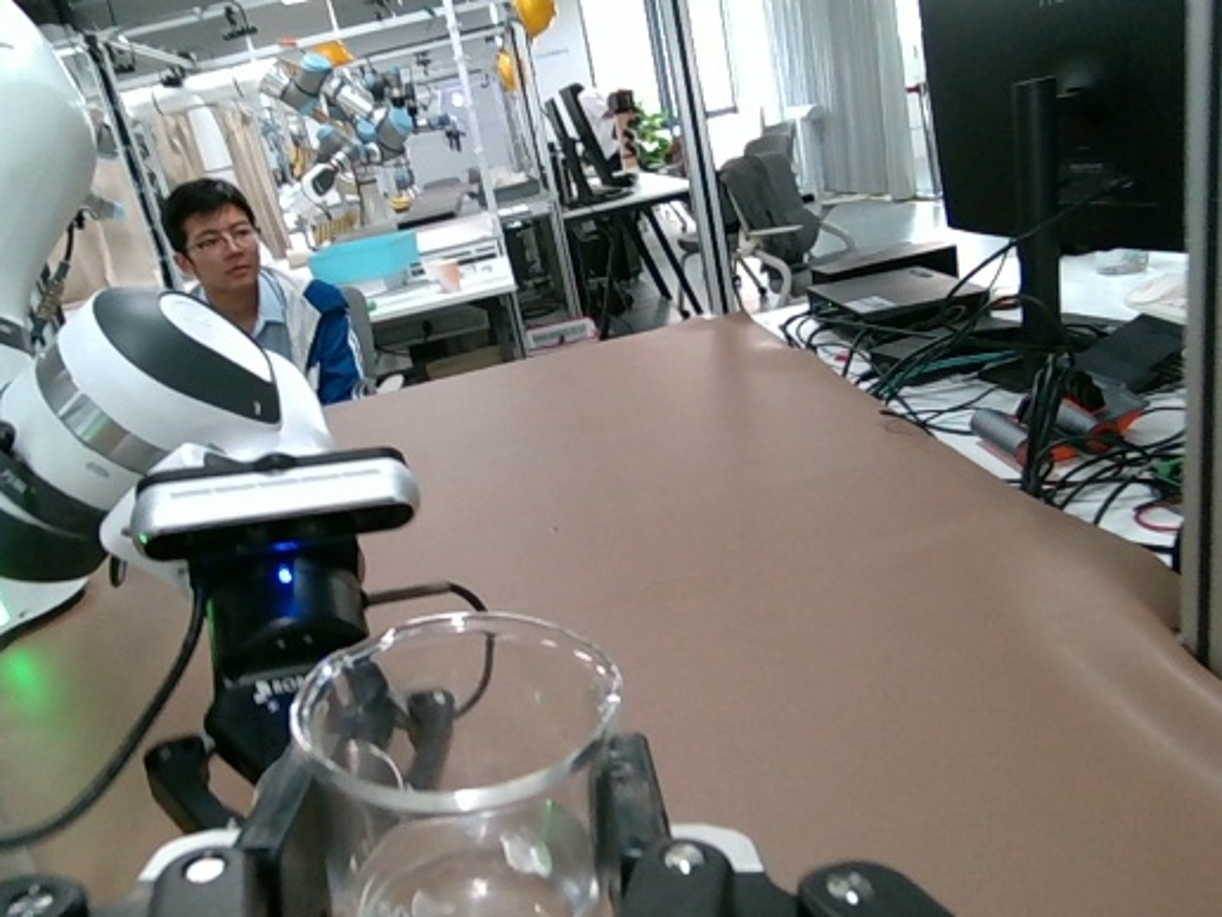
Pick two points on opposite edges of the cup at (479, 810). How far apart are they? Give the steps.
Real size ≈ 4.0 cm
Edges: (325, 810), (590, 810)
Apparent size = 590 − 325 = 265 px
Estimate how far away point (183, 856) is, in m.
0.117
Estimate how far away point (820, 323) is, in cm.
140.4
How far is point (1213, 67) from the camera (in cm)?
42.7
